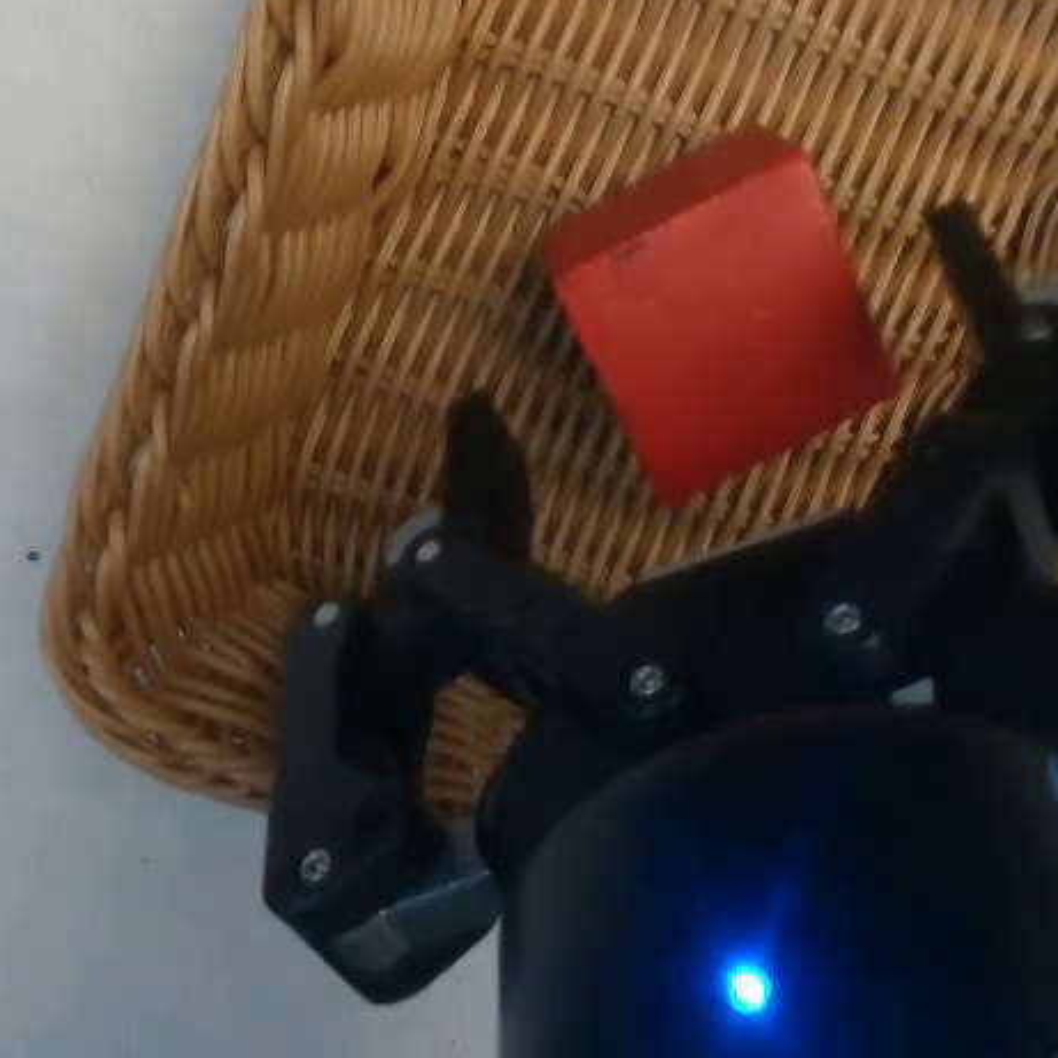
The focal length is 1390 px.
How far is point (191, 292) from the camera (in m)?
0.252
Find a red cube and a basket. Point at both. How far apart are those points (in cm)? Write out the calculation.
Red cube: pixel (721, 306), depth ≈ 25.5 cm
Basket: pixel (209, 393), depth ≈ 26.8 cm
Offset across the image ≈ 9.8 cm
Depth offset = 26.8 - 25.5 = 1.3 cm
Distance = √(offset across the image² + depth offset²) = √(9.8² + 1.3²) = 9.9 cm
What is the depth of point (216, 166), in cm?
24.5
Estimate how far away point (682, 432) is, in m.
0.263
